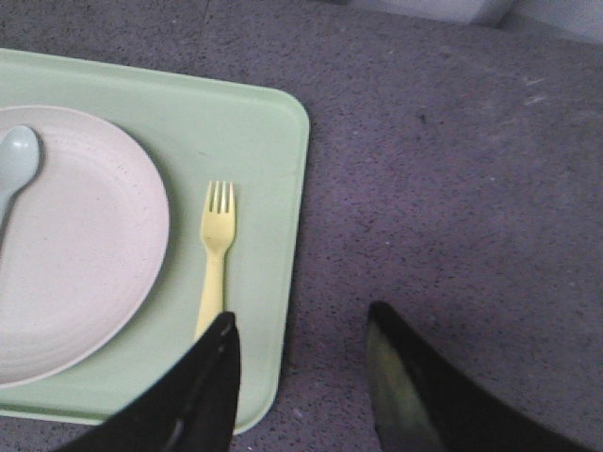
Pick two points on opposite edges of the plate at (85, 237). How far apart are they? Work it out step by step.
True size ~ 17.9 cm
Opposite edges: (84, 113), (84, 358)
Size in the image = 358 - 113 = 245 px
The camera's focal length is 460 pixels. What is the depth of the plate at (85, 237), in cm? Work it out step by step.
Distance from the camera = focal length * true size / size in the image = 460 * 17.9 / 245 = 33.6 cm
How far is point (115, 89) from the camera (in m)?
0.389
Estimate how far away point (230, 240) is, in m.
0.349
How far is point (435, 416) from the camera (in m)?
0.068
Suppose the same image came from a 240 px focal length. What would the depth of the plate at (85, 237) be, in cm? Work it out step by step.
Distance from the camera = focal length * true size / size in the image = 240 * 17.9 / 245 = 17.5 cm
